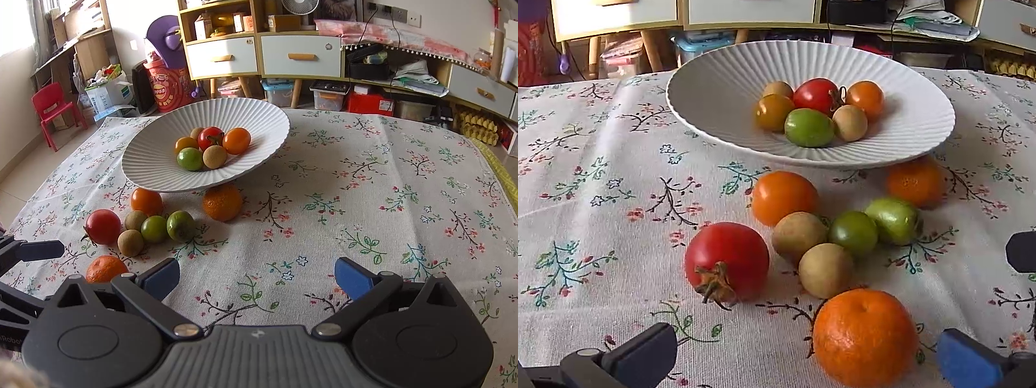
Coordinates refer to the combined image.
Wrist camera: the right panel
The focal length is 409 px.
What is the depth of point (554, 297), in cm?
17.9
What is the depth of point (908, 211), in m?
0.211
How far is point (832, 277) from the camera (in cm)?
18.7
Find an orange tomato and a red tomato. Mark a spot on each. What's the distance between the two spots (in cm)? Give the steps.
Orange tomato: pixel (784, 197), depth ≈ 21.7 cm
Red tomato: pixel (726, 261), depth ≈ 17.2 cm
Gap in the image plane ≈ 3.8 cm
Depth gap = 21.7 − 17.2 = 4.5 cm
Straight-line distance = √(gap in the image plane² + depth gap²) = √(3.8² + 4.5²) = 5.9 cm
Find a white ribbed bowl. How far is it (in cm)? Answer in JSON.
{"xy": [721, 79], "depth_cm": 30.8}
